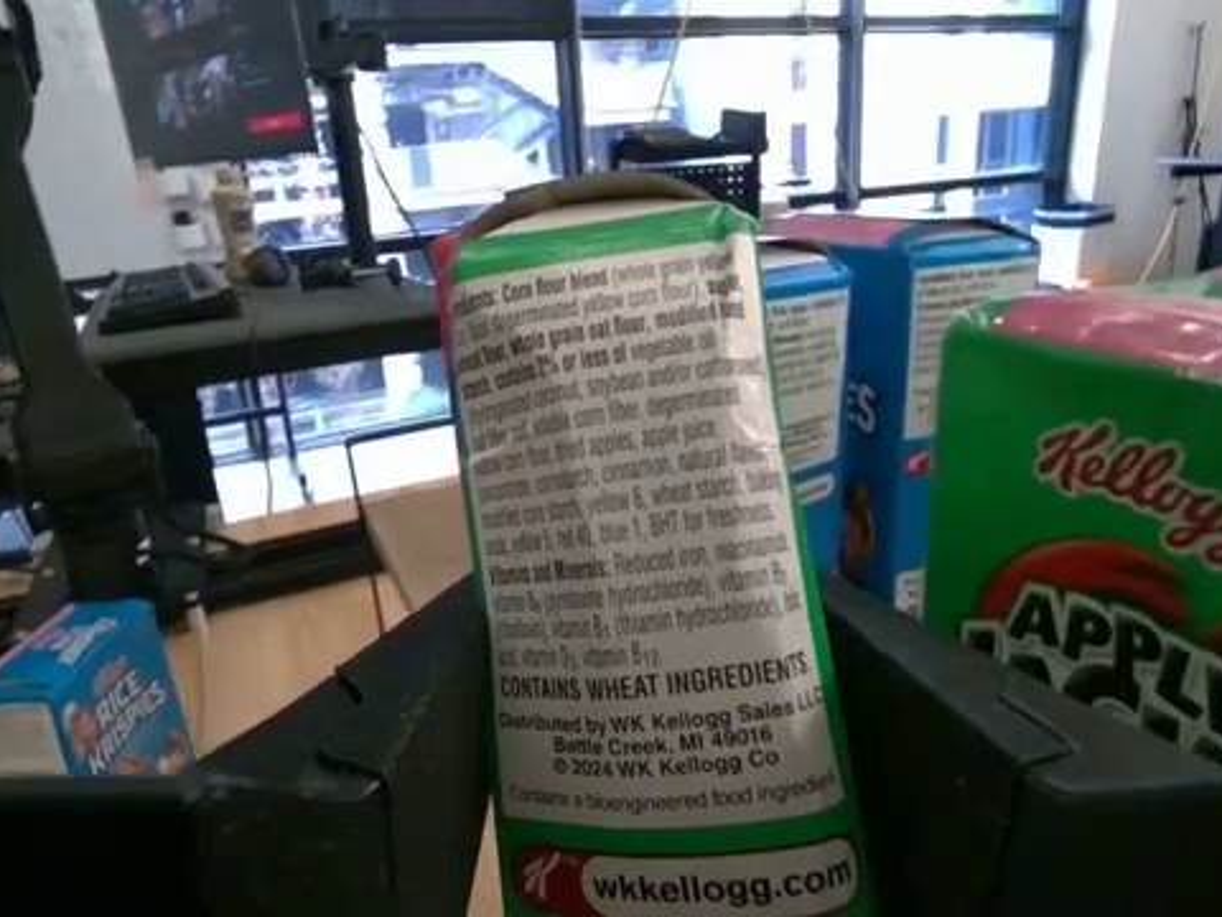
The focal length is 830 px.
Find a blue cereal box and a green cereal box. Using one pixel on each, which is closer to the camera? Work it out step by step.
Blue cereal box: pixel (67, 709), depth ≈ 31.8 cm
Green cereal box: pixel (673, 773), depth ≈ 7.9 cm
Comparison: 7.9 < 31.8
Answer: green cereal box
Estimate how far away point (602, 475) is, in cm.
8.2
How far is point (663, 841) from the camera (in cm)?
7.8
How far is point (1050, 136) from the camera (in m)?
4.69
